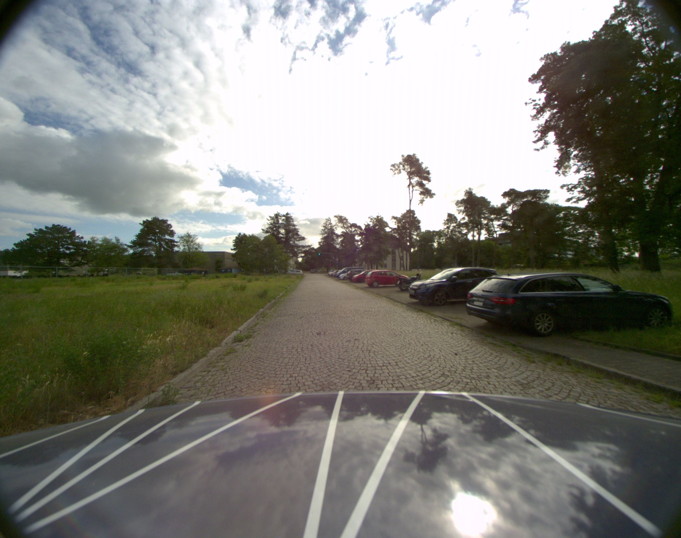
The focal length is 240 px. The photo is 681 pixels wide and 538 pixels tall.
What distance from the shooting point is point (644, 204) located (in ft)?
72.5

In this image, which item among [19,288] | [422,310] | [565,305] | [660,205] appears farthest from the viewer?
[660,205]

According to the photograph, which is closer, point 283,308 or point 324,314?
point 324,314

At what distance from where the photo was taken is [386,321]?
25.3 feet

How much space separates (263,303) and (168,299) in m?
3.49

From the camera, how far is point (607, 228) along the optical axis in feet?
64.7

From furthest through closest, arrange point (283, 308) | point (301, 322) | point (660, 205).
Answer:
point (660, 205) → point (283, 308) → point (301, 322)

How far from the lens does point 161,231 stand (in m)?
73.7

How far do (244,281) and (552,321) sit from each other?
3161 centimetres

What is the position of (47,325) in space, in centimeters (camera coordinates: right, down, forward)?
(-684, 124, 556)

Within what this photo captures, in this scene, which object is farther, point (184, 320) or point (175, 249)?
point (175, 249)

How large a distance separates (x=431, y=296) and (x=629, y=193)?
2024 cm

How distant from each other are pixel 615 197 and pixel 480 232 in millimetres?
44346

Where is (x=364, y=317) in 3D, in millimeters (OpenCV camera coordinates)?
(764, 1583, 8234)

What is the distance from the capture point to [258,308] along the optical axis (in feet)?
30.6

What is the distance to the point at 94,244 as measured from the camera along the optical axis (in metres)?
76.8

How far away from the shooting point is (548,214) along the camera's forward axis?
158 ft

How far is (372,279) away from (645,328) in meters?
15.4

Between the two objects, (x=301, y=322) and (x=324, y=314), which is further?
(x=324, y=314)

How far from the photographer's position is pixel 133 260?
68.3 m

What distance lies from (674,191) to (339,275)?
3455cm

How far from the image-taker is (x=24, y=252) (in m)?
69.3

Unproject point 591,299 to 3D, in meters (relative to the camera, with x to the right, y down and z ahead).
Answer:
(5.82, 0.65, 5.57)
